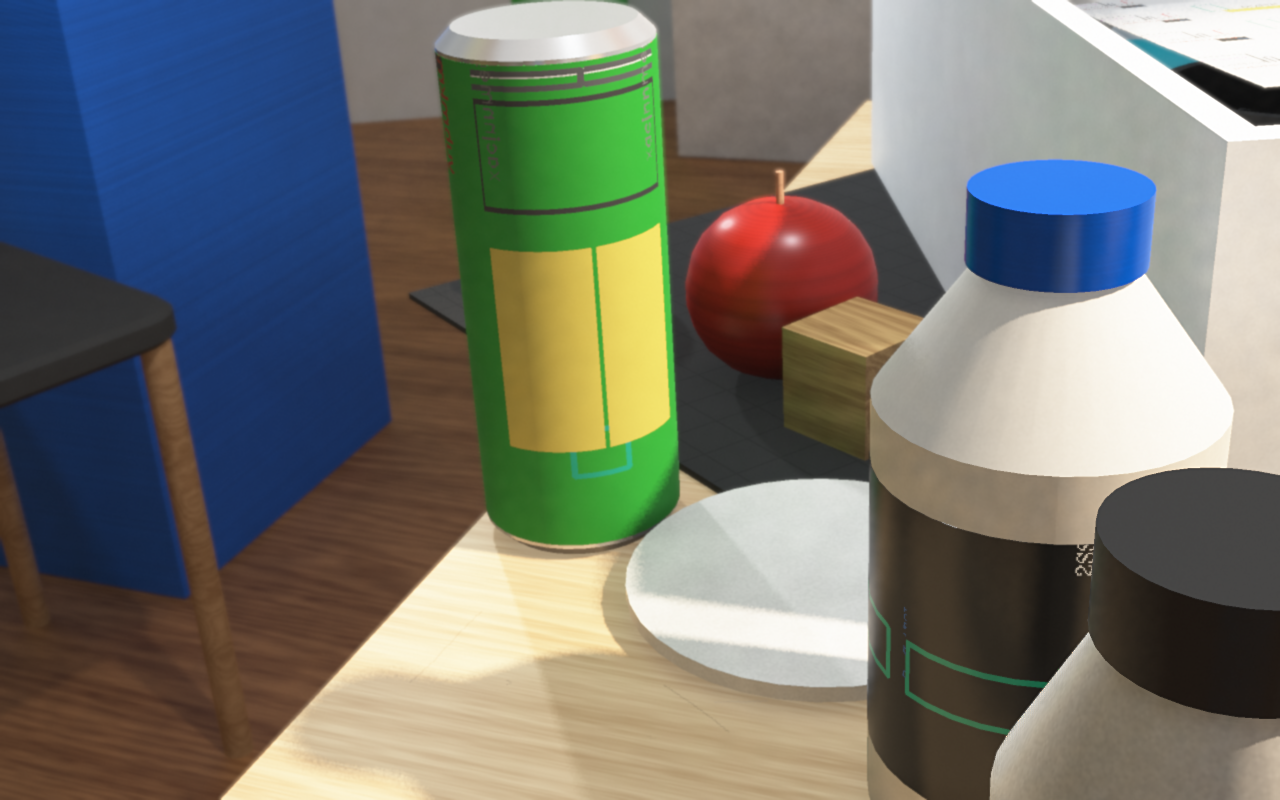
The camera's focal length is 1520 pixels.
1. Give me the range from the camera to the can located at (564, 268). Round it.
36 centimetres.
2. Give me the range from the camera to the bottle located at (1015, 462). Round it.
24 centimetres.
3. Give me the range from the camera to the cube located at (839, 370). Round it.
43 centimetres.
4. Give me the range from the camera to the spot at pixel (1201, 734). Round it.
16 centimetres.
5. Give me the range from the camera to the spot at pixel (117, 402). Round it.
164 centimetres.
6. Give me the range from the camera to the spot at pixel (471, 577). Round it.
39 centimetres.
